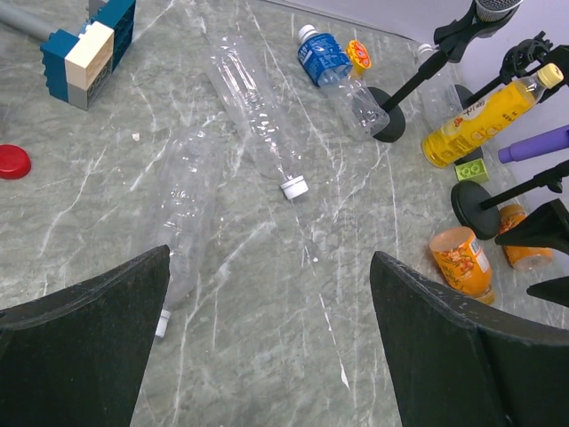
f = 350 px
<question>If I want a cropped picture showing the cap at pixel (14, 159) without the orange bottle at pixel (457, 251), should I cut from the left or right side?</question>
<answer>Right.</answer>
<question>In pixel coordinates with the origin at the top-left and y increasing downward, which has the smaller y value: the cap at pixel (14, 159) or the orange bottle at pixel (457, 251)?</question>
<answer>The cap.</answer>
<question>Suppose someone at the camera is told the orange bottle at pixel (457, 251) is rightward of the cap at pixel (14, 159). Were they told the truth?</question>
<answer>Yes.</answer>
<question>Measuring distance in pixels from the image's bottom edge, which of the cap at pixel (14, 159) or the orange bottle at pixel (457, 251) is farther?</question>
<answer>The cap.</answer>
